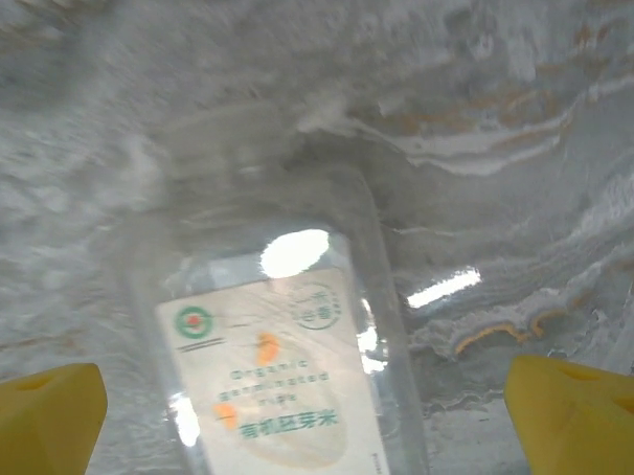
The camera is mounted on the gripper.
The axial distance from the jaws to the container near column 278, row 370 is 0.030 m.
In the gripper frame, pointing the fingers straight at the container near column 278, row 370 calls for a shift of 0.008 m left and 0.027 m down.
